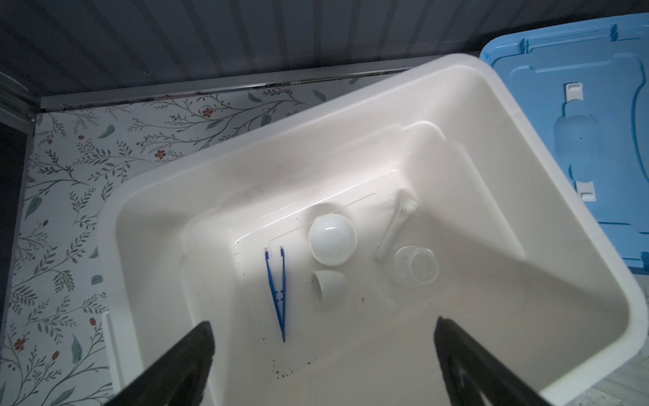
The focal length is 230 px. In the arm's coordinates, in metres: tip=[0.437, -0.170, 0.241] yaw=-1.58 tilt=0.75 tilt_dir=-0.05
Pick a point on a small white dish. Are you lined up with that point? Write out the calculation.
Small white dish: pixel (332, 231)
Going straight down, the gripper lands at: (317, 293)
Offset right in the image: about 0.021 m
Offset up in the image: about 0.075 m
Image right, in the arm's axes = (cos(yaw), sin(yaw)) = (cos(-1.58), sin(-1.58)) = (-0.009, -1.000)
Image up, in the arm's axes = (-sin(yaw), cos(yaw)) = (1.000, -0.009)
Move = offset right * image right + offset up * image up = 0.021 * (-0.009, -1.000) + 0.075 * (1.000, -0.009) = (0.075, -0.022) m
Goal = tip + move = (0.437, -0.170) + (0.075, -0.022) = (0.512, -0.192) m
Distance to move = sqrt(0.075^2 + (-0.022)^2) = 0.078 m
Lined up (within 0.02 m)? 0.078 >= 0.02, so no
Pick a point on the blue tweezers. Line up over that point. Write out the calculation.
Blue tweezers: pixel (273, 292)
Going straight down, the gripper lands at: (317, 293)
Offset right in the image: about -0.058 m
Offset up in the image: about 0.001 m
Image right, in the arm's axes = (cos(yaw), sin(yaw)) = (cos(-1.58), sin(-1.58)) = (-0.009, -1.000)
Image up, in the arm's axes = (-sin(yaw), cos(yaw)) = (1.000, -0.009)
Move = offset right * image right + offset up * image up = -0.058 * (-0.009, -1.000) + 0.001 * (1.000, -0.009) = (0.002, 0.058) m
Goal = tip + move = (0.437, -0.170) + (0.002, 0.058) = (0.439, -0.112) m
Distance to move = sqrt(0.002^2 + 0.058^2) = 0.058 m
Lined up before moving (within 0.02 m)? 0.058 >= 0.02, so no
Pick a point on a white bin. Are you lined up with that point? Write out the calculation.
White bin: pixel (433, 133)
Going straight down, the gripper lands at: (317, 293)
Offset right in the image: about 0.130 m
Offset up in the image: about 0.164 m
Image right, in the arm's axes = (cos(yaw), sin(yaw)) = (cos(-1.58), sin(-1.58)) = (-0.009, -1.000)
Image up, in the arm's axes = (-sin(yaw), cos(yaw)) = (1.000, -0.009)
Move = offset right * image right + offset up * image up = 0.130 * (-0.009, -1.000) + 0.164 * (1.000, -0.009) = (0.163, -0.131) m
Goal = tip + move = (0.437, -0.170) + (0.163, -0.131) = (0.600, -0.301) m
Distance to move = sqrt(0.163^2 + (-0.131)^2) = 0.209 m
Lined up (within 0.02 m)? 0.209 >= 0.02, so no
